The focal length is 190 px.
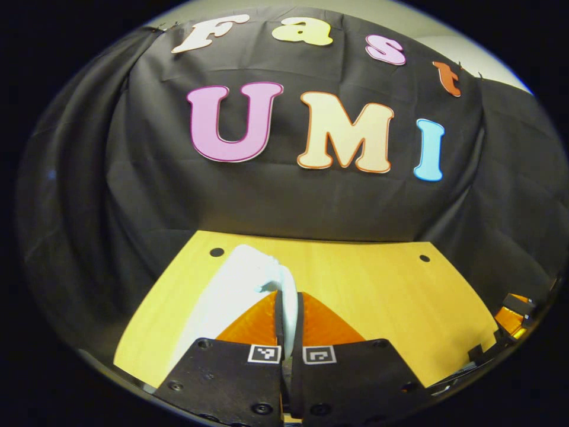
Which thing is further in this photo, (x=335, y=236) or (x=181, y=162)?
(x=335, y=236)

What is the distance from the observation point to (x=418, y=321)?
0.335m

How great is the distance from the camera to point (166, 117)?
1.550ft

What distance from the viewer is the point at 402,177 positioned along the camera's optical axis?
23.04 inches

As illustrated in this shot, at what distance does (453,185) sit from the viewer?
58.3 centimetres

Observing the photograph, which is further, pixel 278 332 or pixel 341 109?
pixel 341 109

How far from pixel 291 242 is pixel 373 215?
33.7 centimetres

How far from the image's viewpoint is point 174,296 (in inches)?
16.06

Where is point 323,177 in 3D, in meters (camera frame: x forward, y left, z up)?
(0.594, -0.127, 0.132)

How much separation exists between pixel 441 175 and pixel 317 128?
0.562 m

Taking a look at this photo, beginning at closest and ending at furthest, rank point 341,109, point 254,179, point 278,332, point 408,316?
point 278,332, point 408,316, point 341,109, point 254,179

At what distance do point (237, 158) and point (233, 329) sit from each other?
22.07 inches

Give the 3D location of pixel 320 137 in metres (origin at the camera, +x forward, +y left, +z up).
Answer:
(0.524, -0.106, 0.262)

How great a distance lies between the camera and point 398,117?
0.484 metres

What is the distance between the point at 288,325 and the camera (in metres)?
0.088

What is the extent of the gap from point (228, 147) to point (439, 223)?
3.100ft

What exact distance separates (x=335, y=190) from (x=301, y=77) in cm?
44.0

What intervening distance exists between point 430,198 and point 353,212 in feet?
1.198

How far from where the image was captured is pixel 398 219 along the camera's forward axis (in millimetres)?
677

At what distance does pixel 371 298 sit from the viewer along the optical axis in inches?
17.25

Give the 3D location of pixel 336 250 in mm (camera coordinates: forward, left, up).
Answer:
(654, -189, -152)

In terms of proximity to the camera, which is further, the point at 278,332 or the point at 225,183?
the point at 225,183

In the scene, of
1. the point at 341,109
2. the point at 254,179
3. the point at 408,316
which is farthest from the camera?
the point at 254,179
